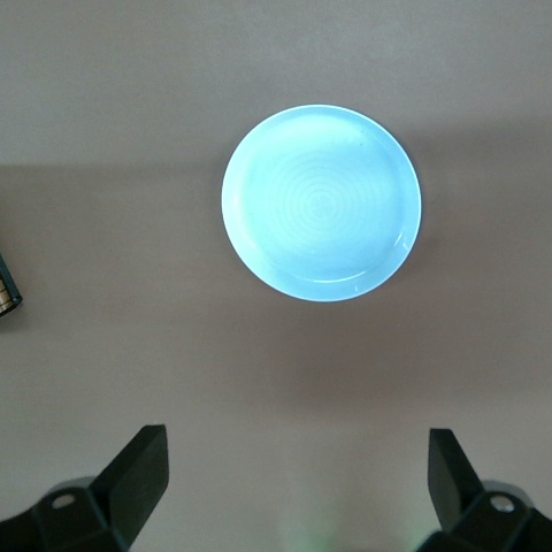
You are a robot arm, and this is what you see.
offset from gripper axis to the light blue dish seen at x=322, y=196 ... right: 5 mm and up: 106 mm
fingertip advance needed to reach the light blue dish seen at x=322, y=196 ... 274 mm
